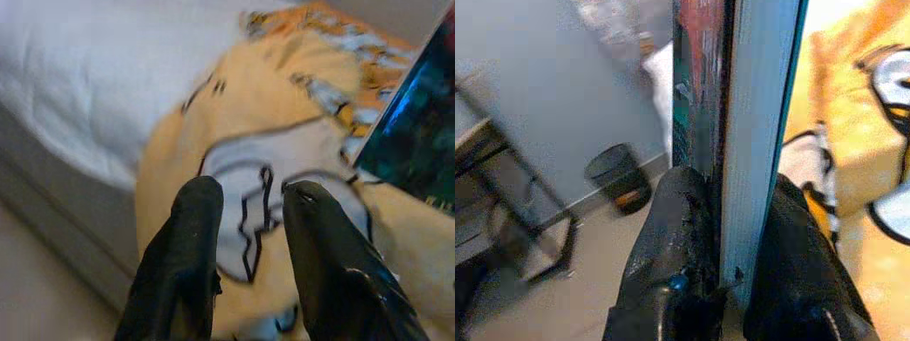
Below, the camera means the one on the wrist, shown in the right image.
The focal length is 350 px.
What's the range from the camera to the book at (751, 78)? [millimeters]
55 millimeters
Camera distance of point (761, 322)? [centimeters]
6 centimeters
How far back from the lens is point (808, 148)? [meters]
0.27 meters
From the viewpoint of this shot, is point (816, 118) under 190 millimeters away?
no
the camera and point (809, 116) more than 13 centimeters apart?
yes
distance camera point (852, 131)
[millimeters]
272 millimeters
